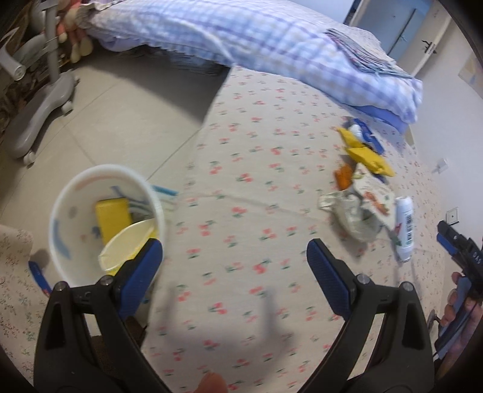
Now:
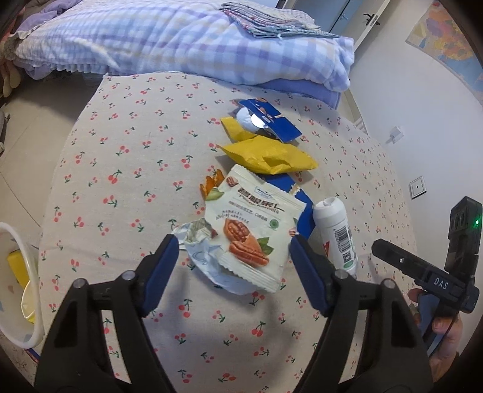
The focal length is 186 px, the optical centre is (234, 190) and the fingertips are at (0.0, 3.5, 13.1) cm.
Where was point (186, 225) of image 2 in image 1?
[331, 194]
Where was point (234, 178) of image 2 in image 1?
[362, 170]
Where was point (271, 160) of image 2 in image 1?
[377, 164]
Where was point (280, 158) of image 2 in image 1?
[381, 164]
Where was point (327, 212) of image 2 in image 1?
[404, 202]
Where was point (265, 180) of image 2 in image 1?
[373, 176]
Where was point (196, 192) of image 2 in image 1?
[331, 175]
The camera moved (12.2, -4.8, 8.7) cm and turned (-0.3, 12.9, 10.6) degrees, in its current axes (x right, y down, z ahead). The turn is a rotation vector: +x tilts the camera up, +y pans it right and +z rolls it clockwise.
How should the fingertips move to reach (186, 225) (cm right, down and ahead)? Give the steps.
In image 1: (331, 194)
Lens distortion: too large to triangulate
Depth ≈ 15.7 cm
Right of the camera ≈ -4.2 cm
Down from the camera ≈ 3.1 cm
From the fingertips = (right, down, depth) - fingertips = (-4.2, 3.1, 15.7) - (0.0, 3.5, 13.1) = (-4.2, -0.4, 2.6) cm
Would closing now pinch that exact spot? no
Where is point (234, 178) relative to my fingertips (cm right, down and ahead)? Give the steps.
In image 1: (362, 170)
Lens distortion: too large to triangulate
Depth ≈ 17.0 cm
Right of the camera = (x - centre x) · depth / focal length = (234 - 234) · 17.0 / 186 = 0.0 cm
Down from the camera = (y - centre y) · depth / focal length = (178 - 190) · 17.0 / 186 = -1.1 cm
From the fingertips = (right, down, depth) - fingertips = (0.0, -1.1, 17.0) - (0.0, 3.5, 13.1) = (0.0, -4.6, 3.9) cm
Would closing now pinch that exact spot? no
